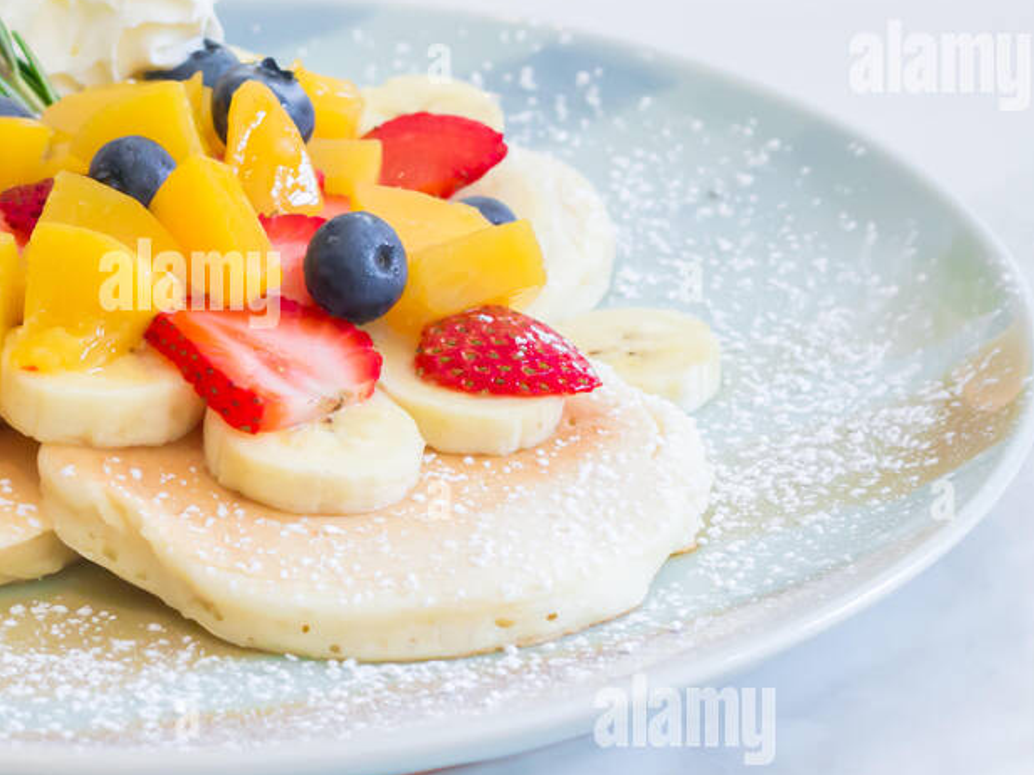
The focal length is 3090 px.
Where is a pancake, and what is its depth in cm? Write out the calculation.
Pixel: (407, 552)
Opposite edges: (73, 546), (700, 512)
Span in pixels = √((700 - 73)² + (546 - 512)²) = 628 px
True span ≈ 8.6 cm
Depth = focal length × true span / span in pixels = 3090 × 8.6 / 628 = 42.3 cm
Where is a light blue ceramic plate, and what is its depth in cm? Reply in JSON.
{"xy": [94, 655], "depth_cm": 41.5}
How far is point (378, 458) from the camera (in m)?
0.432
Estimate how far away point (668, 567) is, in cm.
43.3
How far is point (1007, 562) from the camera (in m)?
0.454
